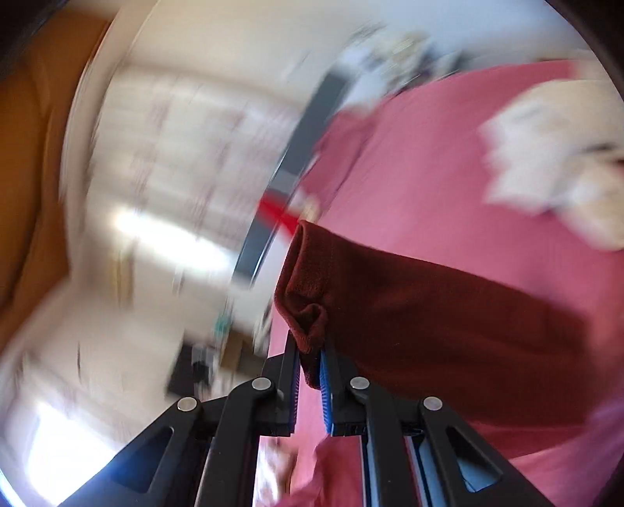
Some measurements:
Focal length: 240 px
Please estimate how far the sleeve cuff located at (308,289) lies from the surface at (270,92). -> 6 ft
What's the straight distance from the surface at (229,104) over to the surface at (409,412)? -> 6 ft
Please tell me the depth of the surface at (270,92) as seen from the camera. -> 4 ft
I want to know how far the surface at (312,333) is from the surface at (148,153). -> 7 ft
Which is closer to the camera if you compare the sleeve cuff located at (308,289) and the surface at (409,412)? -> the surface at (409,412)
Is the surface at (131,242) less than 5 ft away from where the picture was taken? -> nope
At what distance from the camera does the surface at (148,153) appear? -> 5 ft
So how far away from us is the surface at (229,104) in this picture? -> 4 ft
